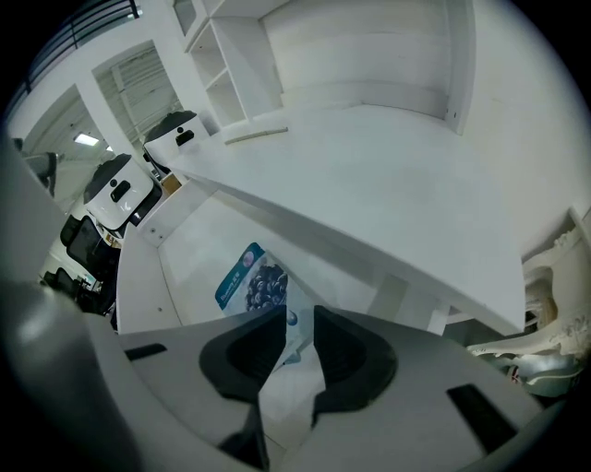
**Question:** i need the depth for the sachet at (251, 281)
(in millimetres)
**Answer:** Approximately 179 millimetres.

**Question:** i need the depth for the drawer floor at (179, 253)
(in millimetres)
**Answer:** Approximately 281 millimetres.

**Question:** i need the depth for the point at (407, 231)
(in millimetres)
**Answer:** Approximately 61 millimetres.

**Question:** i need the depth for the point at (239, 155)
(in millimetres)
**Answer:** Approximately 180 millimetres.

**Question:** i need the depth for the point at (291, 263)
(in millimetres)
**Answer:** Approximately 211 millimetres.

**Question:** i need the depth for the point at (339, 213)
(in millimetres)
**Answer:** Approximately 76 millimetres.

